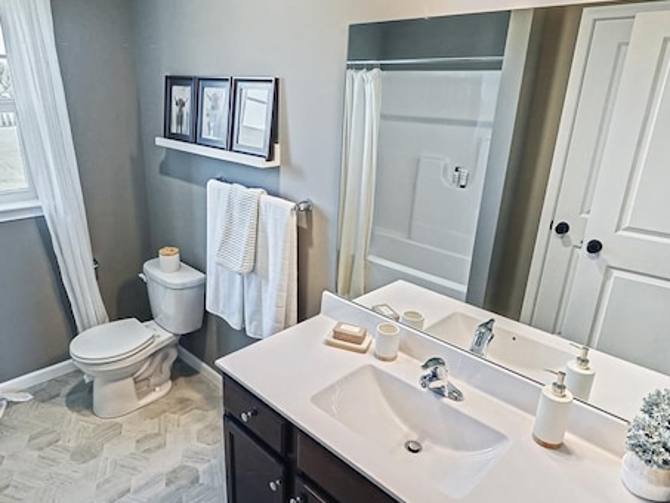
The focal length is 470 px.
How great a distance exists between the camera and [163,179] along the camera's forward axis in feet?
8.59

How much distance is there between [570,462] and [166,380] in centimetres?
211

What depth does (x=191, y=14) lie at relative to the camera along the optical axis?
2.11m

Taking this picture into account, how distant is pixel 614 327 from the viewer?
4.13 ft

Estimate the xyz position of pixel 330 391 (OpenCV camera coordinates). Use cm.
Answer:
(-2, 42, 142)

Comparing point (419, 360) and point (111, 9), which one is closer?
point (419, 360)

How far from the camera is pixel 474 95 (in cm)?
137

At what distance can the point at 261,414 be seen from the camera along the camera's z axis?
1.39 m

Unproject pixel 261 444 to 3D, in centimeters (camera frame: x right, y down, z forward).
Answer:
(-23, 60, 144)

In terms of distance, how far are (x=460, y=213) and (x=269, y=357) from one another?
760 millimetres

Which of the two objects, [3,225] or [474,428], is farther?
[3,225]

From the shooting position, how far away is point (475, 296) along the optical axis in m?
1.50

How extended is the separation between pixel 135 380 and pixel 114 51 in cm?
182

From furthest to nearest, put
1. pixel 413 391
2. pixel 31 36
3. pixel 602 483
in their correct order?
pixel 31 36 > pixel 413 391 > pixel 602 483

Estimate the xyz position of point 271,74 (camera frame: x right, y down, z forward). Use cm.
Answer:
(-26, -72, 187)

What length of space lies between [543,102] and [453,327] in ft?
2.34

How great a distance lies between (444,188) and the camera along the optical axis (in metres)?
1.50

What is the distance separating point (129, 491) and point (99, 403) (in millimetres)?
578

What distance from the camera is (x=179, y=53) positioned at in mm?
2244

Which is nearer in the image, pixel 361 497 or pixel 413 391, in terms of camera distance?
pixel 361 497

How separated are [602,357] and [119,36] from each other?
104 inches

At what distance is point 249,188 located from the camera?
205cm

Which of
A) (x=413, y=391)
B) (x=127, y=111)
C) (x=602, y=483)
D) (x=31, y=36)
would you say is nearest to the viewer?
(x=602, y=483)
